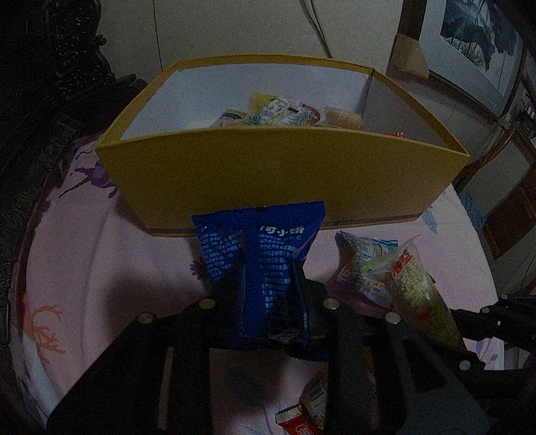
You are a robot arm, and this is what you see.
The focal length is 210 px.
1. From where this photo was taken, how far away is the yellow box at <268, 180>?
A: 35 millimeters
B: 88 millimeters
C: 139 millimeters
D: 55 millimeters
C
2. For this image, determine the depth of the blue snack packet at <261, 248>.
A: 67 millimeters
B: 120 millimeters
B
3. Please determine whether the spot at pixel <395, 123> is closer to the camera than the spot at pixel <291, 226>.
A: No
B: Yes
A
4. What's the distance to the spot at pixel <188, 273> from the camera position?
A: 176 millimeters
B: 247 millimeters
A
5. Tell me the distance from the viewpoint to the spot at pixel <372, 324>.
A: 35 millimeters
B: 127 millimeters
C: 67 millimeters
C
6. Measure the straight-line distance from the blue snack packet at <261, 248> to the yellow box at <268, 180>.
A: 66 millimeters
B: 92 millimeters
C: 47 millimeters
C
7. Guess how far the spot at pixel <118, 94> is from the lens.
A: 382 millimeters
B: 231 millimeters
B
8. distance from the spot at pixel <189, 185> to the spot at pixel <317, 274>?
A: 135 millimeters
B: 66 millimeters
A
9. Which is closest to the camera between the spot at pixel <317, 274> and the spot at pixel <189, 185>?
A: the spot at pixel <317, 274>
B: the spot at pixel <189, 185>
B
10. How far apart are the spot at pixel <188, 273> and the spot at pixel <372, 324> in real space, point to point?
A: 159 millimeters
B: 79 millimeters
A
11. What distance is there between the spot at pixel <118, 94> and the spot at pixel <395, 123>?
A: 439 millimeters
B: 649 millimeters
A
